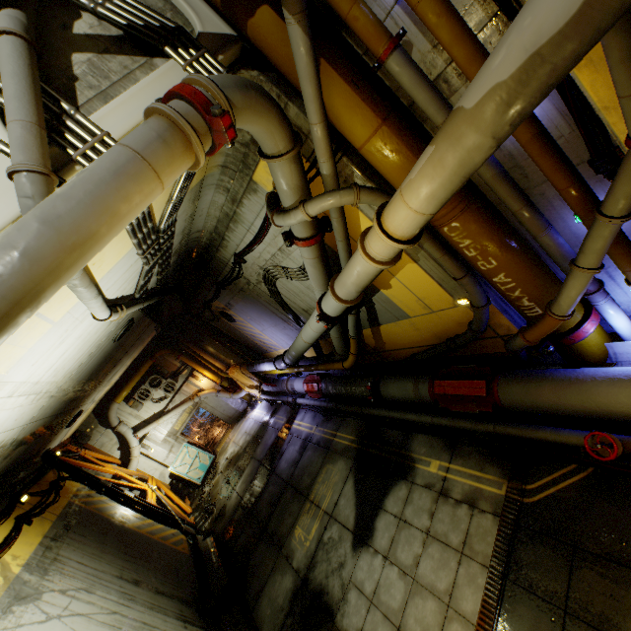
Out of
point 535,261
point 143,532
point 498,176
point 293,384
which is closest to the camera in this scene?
point 498,176

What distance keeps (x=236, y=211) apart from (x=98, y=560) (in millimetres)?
9391

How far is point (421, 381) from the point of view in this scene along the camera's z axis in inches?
293

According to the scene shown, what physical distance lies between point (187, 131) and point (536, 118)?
140 inches

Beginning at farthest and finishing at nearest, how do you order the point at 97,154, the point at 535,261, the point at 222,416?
the point at 222,416 → the point at 535,261 → the point at 97,154

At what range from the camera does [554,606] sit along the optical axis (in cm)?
402

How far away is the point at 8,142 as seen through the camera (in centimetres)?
269

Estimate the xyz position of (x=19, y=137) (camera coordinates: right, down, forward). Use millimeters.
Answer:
(-2348, -1410, 2500)

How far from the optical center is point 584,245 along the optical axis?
3.63m

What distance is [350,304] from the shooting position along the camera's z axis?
18.2ft

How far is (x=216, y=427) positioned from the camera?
22.6 metres

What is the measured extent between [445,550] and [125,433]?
17280 mm

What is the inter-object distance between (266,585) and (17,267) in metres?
9.92

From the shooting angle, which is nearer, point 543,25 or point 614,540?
point 543,25

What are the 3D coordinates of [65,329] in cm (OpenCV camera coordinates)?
(-403, 23, 509)

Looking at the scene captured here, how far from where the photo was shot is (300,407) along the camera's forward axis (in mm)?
13789

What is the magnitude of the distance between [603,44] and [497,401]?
16.7ft

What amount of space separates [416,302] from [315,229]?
2718mm

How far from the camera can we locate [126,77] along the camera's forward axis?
11.0 feet

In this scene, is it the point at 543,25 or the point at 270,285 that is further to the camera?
the point at 270,285

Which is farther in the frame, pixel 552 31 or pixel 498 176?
pixel 498 176

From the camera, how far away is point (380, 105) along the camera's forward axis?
3752 millimetres

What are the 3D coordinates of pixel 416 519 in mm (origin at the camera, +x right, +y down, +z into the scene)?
(2006, 4041, 6262)
